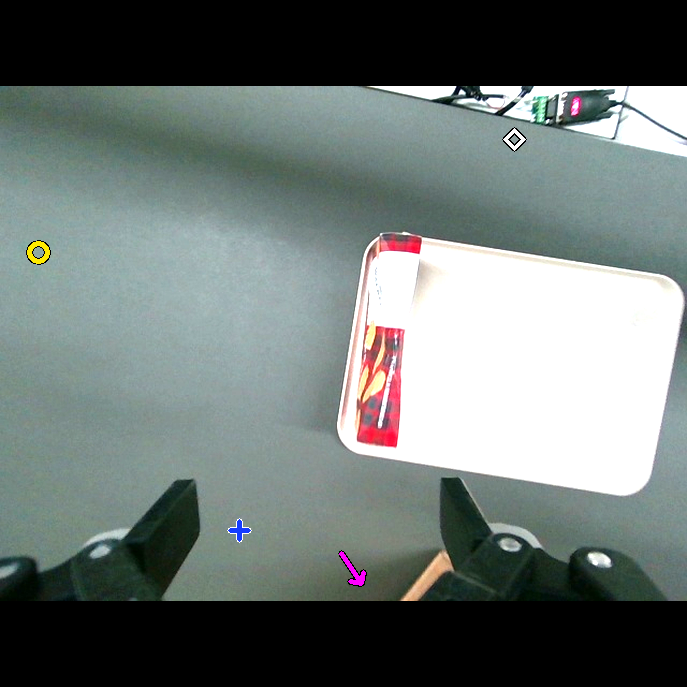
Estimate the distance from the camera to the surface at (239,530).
52.6 cm.

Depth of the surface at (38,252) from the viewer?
51.8 cm.

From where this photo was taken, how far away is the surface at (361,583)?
52.3 cm.

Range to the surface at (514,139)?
49.0 cm.

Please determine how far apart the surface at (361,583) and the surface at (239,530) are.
16.7 cm.

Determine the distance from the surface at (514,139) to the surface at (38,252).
60.0 cm.

